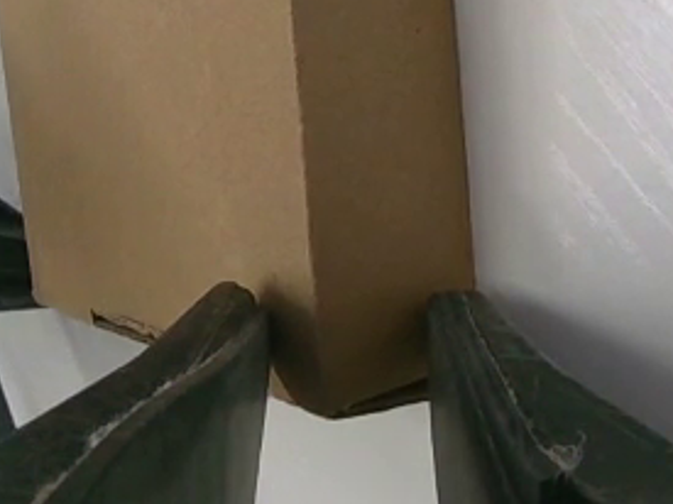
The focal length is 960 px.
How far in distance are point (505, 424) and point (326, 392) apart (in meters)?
0.055

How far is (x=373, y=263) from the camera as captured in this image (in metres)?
0.142

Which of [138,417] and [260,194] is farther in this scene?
[260,194]

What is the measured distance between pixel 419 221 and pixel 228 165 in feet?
0.106

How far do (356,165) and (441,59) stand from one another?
0.021m

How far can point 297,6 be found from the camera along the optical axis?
132mm

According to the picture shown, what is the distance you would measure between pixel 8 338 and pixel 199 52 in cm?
26.7

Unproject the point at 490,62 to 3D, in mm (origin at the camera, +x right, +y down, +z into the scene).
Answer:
(24, -29, 145)

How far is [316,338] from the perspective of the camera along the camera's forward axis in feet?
0.462

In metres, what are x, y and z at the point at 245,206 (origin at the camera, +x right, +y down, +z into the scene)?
(-0.014, -0.007, 0.151)

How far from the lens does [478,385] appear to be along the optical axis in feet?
0.330

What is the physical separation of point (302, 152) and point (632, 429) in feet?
0.212

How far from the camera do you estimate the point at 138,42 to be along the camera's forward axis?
0.172 meters

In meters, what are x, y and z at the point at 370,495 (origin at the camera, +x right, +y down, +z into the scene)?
(0.007, 0.048, 0.194)

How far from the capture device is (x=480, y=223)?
0.153 meters

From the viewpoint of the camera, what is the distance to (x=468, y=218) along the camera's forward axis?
0.151 m

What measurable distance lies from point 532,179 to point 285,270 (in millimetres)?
39

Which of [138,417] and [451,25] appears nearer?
[138,417]

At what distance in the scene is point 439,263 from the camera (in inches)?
5.79

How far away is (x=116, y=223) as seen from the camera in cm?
19.5
